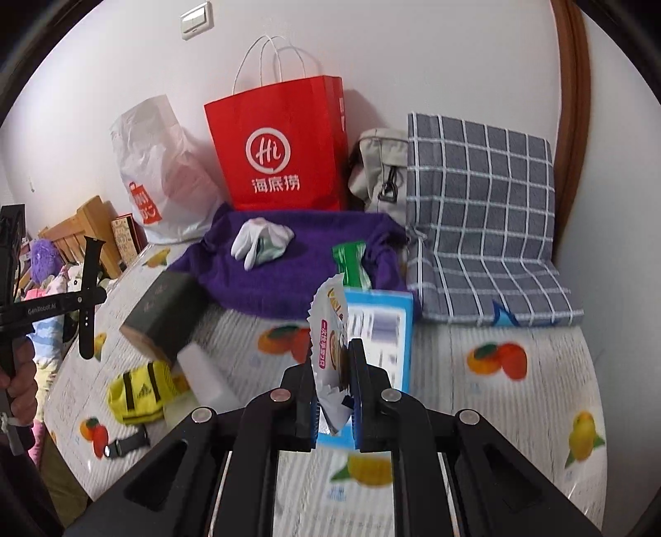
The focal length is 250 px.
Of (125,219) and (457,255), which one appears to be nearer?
(457,255)

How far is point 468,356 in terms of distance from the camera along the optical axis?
0.820 ft

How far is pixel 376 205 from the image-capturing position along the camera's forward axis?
1.367 ft

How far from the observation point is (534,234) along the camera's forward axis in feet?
1.030

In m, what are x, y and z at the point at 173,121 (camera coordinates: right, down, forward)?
(-0.306, -0.301, 0.337)

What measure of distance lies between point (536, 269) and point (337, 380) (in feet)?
1.276

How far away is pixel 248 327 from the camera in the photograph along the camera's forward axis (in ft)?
1.028

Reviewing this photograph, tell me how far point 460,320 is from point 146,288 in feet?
1.729

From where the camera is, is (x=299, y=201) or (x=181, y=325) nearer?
(x=181, y=325)

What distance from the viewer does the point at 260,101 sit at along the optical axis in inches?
12.73

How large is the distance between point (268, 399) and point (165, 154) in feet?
1.571

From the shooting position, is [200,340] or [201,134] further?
[201,134]

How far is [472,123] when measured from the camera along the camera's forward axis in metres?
0.282

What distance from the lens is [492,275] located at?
31.6 centimetres

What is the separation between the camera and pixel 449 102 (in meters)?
0.365

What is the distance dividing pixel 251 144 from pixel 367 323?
357 mm

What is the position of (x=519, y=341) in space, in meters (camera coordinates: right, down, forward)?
(0.227, 0.075, 0.250)
